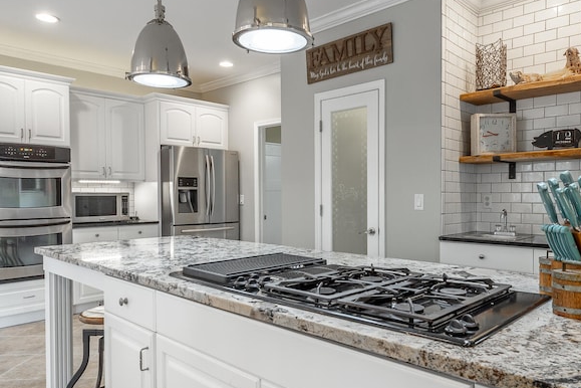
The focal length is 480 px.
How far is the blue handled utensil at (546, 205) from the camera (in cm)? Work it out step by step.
Edges: (540, 182), (554, 224)
True span ≈ 11.1 cm
Apparent span = √((554 − 540)² + (224 − 182)²) = 44 px
Depth = focal length × true span / apparent span = 480 × 11.1 / 44 = 121.1 cm
